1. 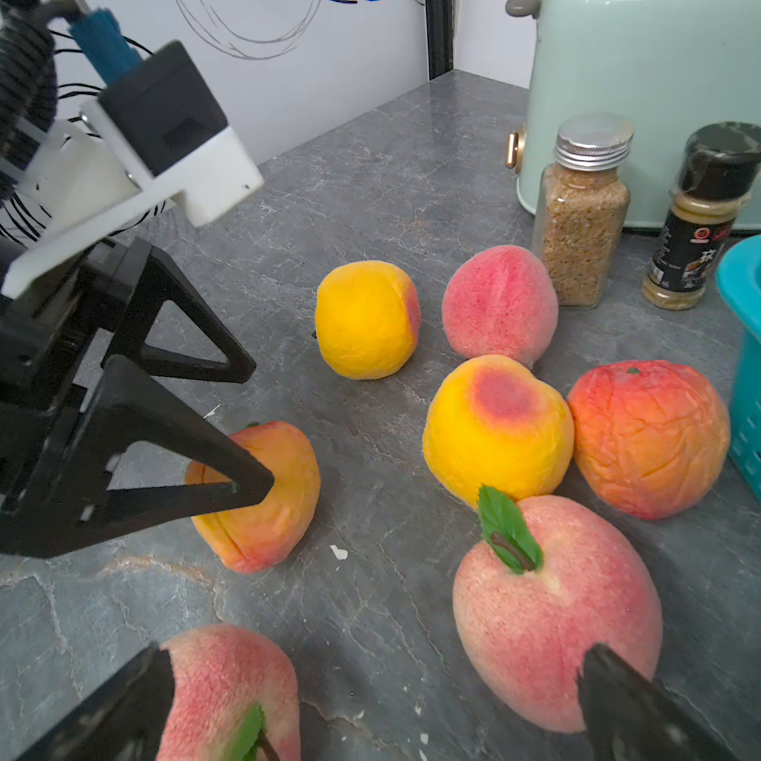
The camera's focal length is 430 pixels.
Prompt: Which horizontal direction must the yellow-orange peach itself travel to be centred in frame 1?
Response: right

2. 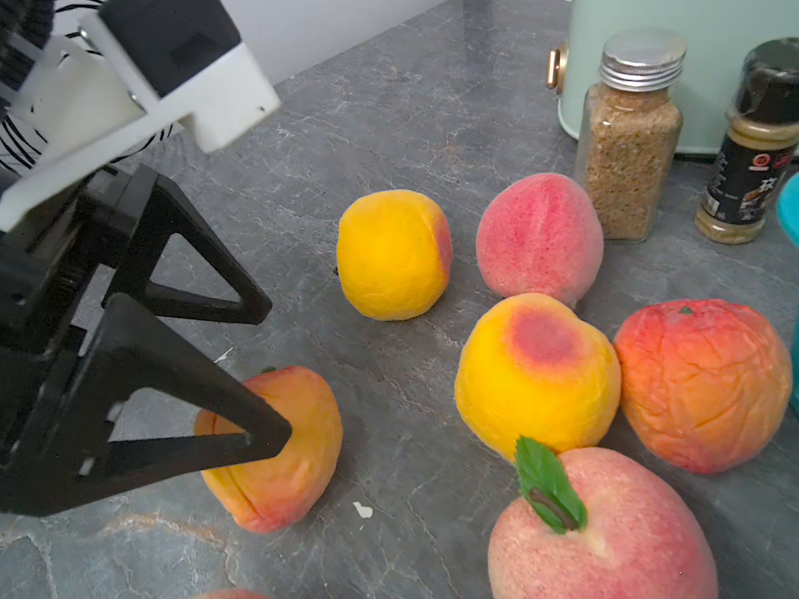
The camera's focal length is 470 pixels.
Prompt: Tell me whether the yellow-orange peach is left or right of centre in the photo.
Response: left

